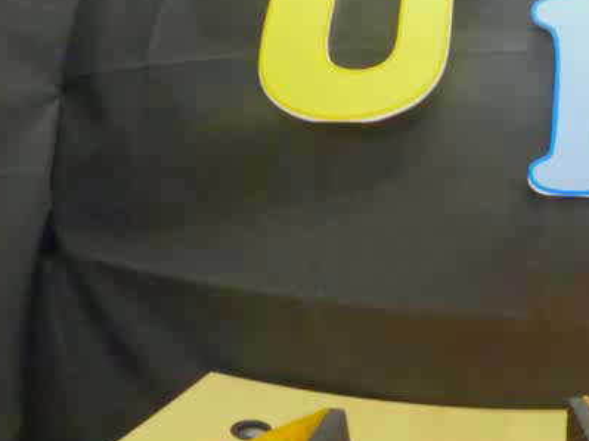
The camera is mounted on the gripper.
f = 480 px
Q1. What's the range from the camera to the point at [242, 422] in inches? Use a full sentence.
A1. From the viewpoint of this photo, the point at [242, 422] is 25.1 inches away.

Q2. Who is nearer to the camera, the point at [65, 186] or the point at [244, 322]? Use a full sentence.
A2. Of the point at [244, 322] and the point at [65, 186], the one nearer the lens is the point at [244, 322].

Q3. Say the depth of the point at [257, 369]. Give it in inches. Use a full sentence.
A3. The distance from the camera to the point at [257, 369] is 30.2 inches.

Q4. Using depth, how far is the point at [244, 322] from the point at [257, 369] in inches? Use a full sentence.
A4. From the point at [244, 322] to the point at [257, 369] it is 3.7 inches.

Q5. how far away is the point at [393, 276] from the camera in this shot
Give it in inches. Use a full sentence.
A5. From the viewpoint of this photo, the point at [393, 276] is 26.3 inches away.

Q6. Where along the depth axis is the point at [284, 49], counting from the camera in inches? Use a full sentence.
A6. From where the picture was taken, the point at [284, 49] is about 29.1 inches away.

